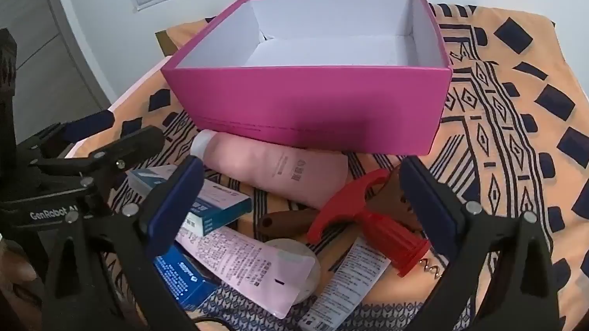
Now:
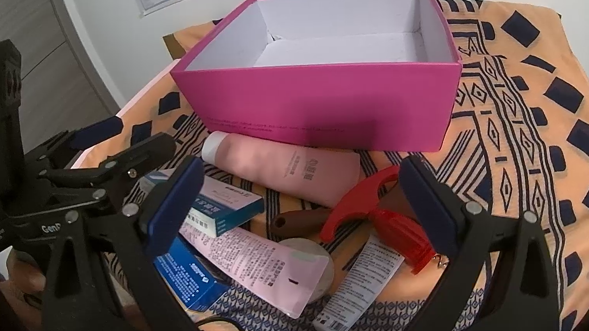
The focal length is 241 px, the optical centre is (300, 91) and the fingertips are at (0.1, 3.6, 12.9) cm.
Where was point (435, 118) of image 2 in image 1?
[424, 122]
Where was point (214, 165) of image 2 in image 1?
[202, 164]
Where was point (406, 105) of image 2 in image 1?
[396, 108]
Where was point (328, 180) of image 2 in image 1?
[316, 182]
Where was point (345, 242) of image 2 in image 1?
[332, 244]
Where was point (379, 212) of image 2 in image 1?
[367, 215]
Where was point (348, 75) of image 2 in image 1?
[338, 77]
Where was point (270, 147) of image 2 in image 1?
[258, 147]
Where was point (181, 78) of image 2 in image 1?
[171, 75]
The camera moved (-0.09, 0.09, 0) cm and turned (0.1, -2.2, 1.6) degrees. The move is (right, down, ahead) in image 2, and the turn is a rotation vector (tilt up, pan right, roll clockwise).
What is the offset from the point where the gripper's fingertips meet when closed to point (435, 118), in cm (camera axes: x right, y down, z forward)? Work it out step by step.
In image 1: (424, 122)
Lens distortion: too large to triangulate
Depth by eye ≈ 17.5 cm
Right of the camera ≈ 11.1 cm
Down from the camera ≈ 2.3 cm
From the fingertips = (right, down, depth) - fingertips = (11.1, 2.3, 17.5) - (0.1, 3.6, 12.9) = (11.0, -1.3, 4.6) cm
Would closing now pinch that exact spot? no
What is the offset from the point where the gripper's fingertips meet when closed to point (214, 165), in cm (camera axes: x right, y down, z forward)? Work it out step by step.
In image 1: (202, 164)
Lens distortion: small
Without the rotation = (202, 164) rotated by (-0.1, 2.2, -1.6) degrees = (215, 166)
Parallax in x = 215 - 214 = 1 px, too small to triangulate
Depth by eye ≈ 24.4 cm
Right of the camera ≈ -9.5 cm
Down from the camera ≈ 8.2 cm
From the fingertips = (right, down, depth) - fingertips = (-9.5, 8.2, 24.4) - (0.1, 3.6, 12.9) = (-9.6, 4.6, 11.5) cm
Would closing now pinch that exact spot? no
